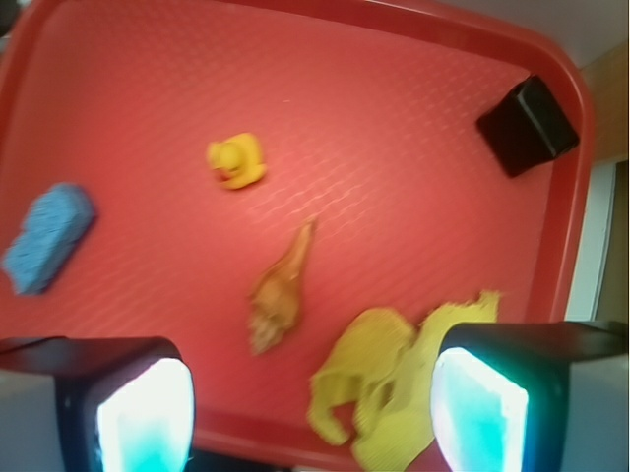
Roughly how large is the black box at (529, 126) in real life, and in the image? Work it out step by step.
Physical size ≈ 4.7 cm
Endpoints: (492, 150), (559, 107)
Size in pixels = √((559 - 492)² + (150 - 107)²) = 80 px
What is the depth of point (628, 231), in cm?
19.9
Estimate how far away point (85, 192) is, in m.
0.211
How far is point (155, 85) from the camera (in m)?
0.213
